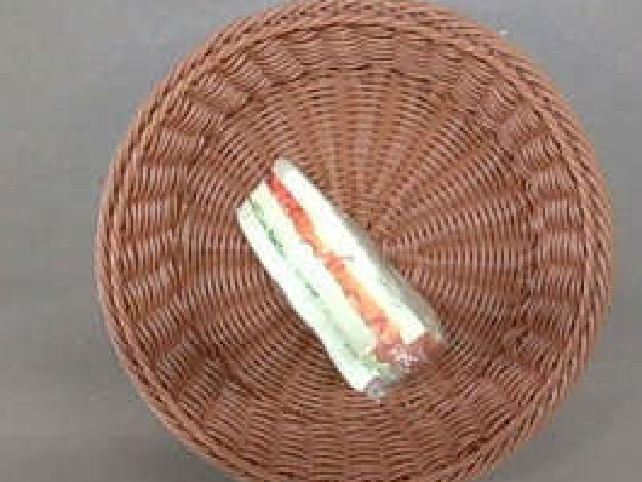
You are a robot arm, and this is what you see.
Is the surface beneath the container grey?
Yes, it is grey.
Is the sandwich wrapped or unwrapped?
The sandwich is wrapped in clear plastic.
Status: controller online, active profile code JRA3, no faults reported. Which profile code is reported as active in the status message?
JRA3
distance camera the woven bowl near column 173, row 306
Measure in inches.
22.6 inches
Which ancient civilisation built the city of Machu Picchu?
Machu Picchu was built by the Inca civilisation.
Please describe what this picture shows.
The picture shows a sandwich in clear wrapping lying in a round, brown woven basket on a plain grey surface.
